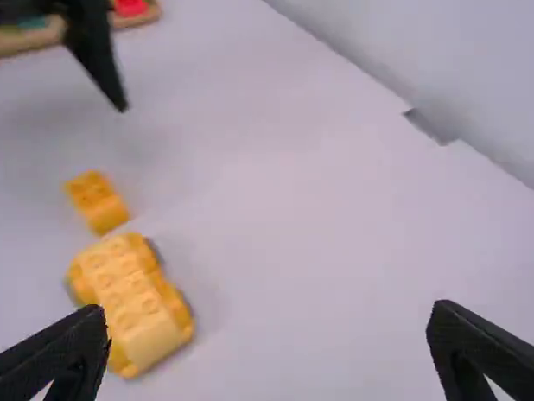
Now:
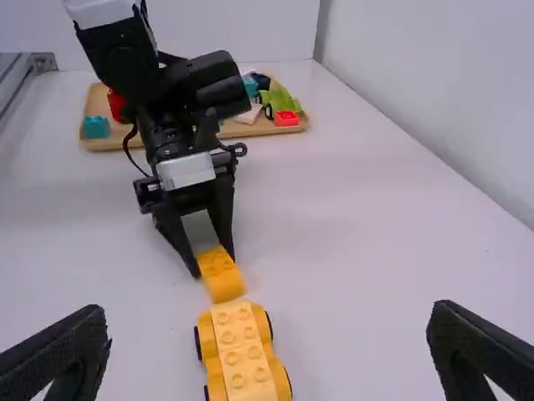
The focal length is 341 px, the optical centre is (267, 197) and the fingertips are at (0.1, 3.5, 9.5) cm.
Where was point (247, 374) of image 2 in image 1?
[134, 310]
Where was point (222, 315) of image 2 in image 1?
[94, 257]
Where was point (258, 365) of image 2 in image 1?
[146, 297]
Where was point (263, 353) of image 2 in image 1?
[149, 283]
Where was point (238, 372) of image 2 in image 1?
[123, 312]
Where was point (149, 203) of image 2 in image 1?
out of view
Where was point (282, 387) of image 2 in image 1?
[177, 310]
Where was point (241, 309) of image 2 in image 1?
[115, 245]
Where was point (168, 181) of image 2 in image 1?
out of view
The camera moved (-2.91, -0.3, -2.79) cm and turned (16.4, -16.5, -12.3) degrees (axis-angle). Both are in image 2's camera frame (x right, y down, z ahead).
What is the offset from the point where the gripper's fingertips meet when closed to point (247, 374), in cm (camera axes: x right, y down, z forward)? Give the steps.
In image 1: (134, 310)
Lens distortion: small
With the camera's turn undone = (134, 310) rotated by (-16.4, 16.5, 12.3) degrees = (196, 394)
Disparity in x = 196 - 247 = -51 px
Pixels from centre = 196 - 267 = -71 px
Depth = (focal length * move right - pixels from centre * move ahead) / disparity = (341 * (-2.91) - (-71) * (-2.79)) / (-51) = (-992.31 - 198.09) / (-51) = -1190.4 / (-51) = 23.3 cm
Right of the camera = (x - centre x) * depth / focal length = (247 - 267) * 23.3 / 341 = -1.4 cm
Down from the camera = (y - centre y) * depth / focal length = (374 - 197) * 23.3 / 341 = 12.1 cm
Offset = (right, down, depth) - fingertips = (-1.4, 12.1, 23.3) - (0.1, 3.5, 9.5) = (-1.5, 8.6, 13.8) cm
Would the fingertips close on that exact spot? no
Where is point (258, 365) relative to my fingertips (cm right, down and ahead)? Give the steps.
In image 1: (146, 297)
Lens distortion: small
With the camera's turn undone = (146, 297) rotated by (-16.4, 16.5, 12.3) degrees = (211, 383)
Disparity in x = 211 - 258 = -47 px
Pixels from centre = 211 - 267 = -56 px
Depth = (focal length * move right - pixels from centre * move ahead) / disparity = (341 * (-2.91) - (-56) * (-2.79)) / (-47) = (-992.31 - 156.24) / (-47) = -1148.55 / (-47) = 24.4 cm
Right of the camera = (x - centre x) * depth / focal length = (258 - 267) * 24.4 / 341 = -0.6 cm
Down from the camera = (y - centre y) * depth / focal length = (365 - 197) * 24.4 / 341 = 12.0 cm
Offset = (right, down, depth) - fingertips = (-0.6, 12.0, 24.4) - (0.1, 3.5, 9.5) = (-0.7, 8.5, 14.9) cm
Would the fingertips close on that exact spot? no
